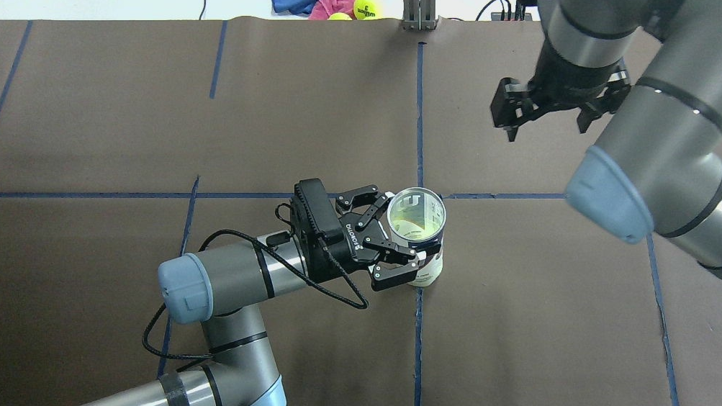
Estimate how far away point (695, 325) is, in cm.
81.9
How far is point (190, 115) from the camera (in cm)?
95.0
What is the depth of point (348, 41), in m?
1.024
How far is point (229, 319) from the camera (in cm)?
64.2
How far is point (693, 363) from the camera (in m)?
0.796
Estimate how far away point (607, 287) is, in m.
0.841
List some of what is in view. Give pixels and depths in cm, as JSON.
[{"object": "aluminium frame post", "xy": [419, 13], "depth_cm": 99.0}, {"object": "blue cloth", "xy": [301, 6], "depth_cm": 117.1}, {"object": "pink cloth", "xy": [325, 7], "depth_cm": 115.7}, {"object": "spare tennis ball on desk", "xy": [364, 8], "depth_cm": 112.2}]
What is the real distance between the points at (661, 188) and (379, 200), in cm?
38.8
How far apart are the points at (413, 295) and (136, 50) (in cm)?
75.7
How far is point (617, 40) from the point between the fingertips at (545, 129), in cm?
21.2
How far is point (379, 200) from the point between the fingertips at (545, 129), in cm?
23.3
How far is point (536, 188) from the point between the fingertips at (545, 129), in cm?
27.0
